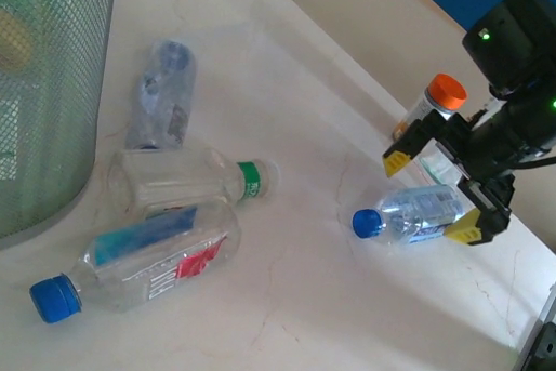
breadth of the blue-capped bottle near (134, 263) - 5.9 centimetres.
the blue cap near (54, 295) z-depth - 28.8 centimetres.
the blue-capped bottle near (134, 263) major axis length - 15.7 centimetres.
distance from the blue cap near (54, 295) to the blue-capped bottle near (134, 263) - 5.5 centimetres.
